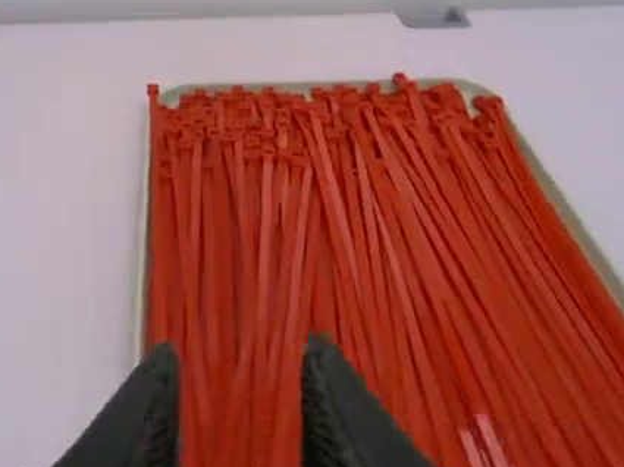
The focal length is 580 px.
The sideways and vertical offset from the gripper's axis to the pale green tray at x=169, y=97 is 52 millimetres left and 74 millimetres down.
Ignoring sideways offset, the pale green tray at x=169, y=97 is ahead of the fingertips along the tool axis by 336 millimetres.
